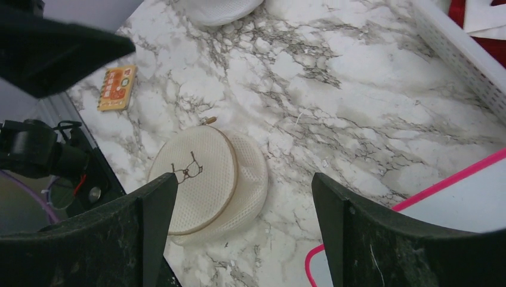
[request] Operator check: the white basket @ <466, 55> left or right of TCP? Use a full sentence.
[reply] The white basket @ <466, 55> is positioned to the gripper's right.
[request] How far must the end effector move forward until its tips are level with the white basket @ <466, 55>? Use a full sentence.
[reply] In the pointing direction, the distance still to close between the jaws and the white basket @ <466, 55> is 13.6 cm.
